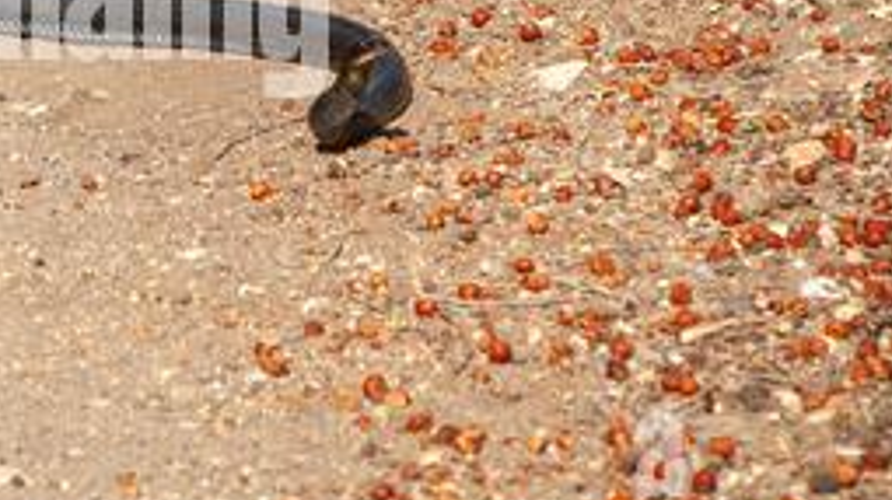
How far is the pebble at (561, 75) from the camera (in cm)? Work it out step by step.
Edge pixels: (536, 80), (587, 67)
True size ≈ 14.1 cm
Size in the image = √((587 − 536)² + (80 − 67)²) = 53 px
Focal length ≈ 2450 px
Depth = focal length × true size ÷ size in the image = 2450 × 14.1 ÷ 53 = 651.8 cm
